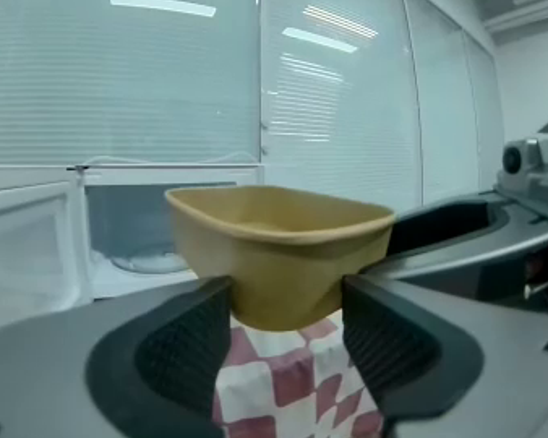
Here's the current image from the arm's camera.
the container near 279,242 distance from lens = 9.1cm.
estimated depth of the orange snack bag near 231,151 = Not in frame.
